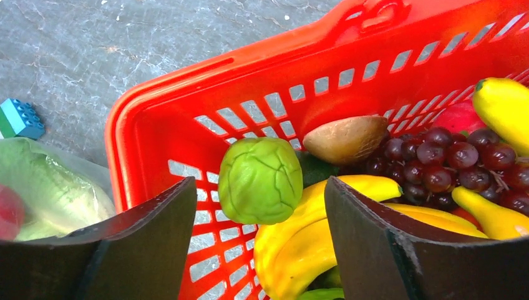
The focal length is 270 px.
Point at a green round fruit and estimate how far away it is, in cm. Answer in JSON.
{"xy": [259, 176], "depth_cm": 17.6}
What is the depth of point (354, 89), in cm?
18.0
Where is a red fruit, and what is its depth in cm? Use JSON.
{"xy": [458, 119], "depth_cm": 24.6}
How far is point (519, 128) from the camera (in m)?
0.19
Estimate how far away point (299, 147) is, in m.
0.27
